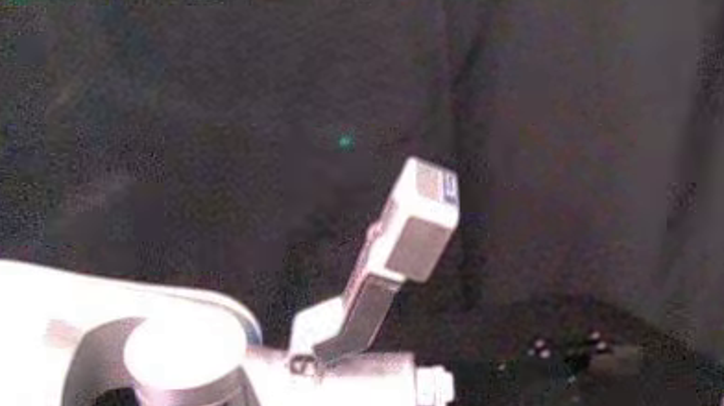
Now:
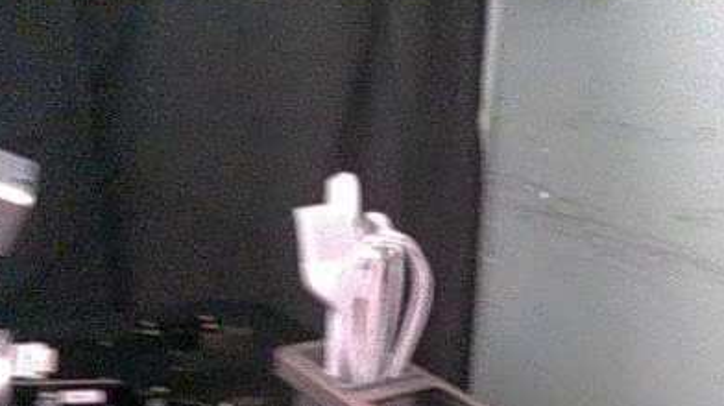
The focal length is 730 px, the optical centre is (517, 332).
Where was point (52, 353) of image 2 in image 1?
[450, 377]
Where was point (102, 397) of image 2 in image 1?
out of view
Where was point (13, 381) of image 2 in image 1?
out of view
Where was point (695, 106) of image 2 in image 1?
out of view
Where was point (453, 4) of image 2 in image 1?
out of view
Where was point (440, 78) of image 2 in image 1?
out of view
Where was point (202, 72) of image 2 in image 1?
[554, 57]
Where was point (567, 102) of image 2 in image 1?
out of view
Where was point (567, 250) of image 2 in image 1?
out of view
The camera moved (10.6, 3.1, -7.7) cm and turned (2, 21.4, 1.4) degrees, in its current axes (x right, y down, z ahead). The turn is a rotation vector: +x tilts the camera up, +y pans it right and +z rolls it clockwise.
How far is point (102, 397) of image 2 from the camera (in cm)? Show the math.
Match in image 1: out of view, so can't triangulate
Depth by eye ≈ 46.3 cm
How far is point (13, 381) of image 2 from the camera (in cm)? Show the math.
Match in image 1: out of view, so can't triangulate
Depth by eye ≈ 43.4 cm
